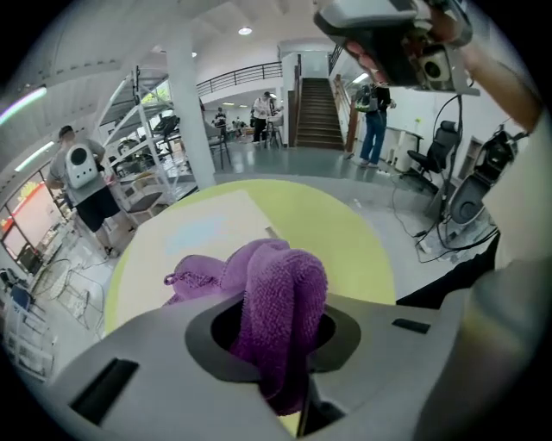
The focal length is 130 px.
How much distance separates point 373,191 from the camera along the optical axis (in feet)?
4.439

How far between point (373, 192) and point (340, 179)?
46.4cm

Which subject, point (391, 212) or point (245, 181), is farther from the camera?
point (391, 212)

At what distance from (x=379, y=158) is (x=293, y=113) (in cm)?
215.6

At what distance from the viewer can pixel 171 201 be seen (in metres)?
1.528

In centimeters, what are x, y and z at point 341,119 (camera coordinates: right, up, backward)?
(190.7, 280.6, -284.5)

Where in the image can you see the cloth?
[278,297]

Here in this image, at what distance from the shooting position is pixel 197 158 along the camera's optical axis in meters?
1.496

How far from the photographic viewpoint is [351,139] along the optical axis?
7.824 feet

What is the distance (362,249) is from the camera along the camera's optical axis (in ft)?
0.723

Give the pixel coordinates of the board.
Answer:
[185,245]

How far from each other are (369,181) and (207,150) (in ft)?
7.109

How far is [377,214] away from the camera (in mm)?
1325

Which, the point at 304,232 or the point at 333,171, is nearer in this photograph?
the point at 304,232

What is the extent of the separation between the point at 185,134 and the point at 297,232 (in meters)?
1.867

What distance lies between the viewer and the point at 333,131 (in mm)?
2764

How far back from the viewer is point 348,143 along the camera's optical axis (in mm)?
2457

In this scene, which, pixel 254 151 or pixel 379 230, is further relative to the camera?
pixel 254 151

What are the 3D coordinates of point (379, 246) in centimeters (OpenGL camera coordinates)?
(21.5, -5.6, -21.7)
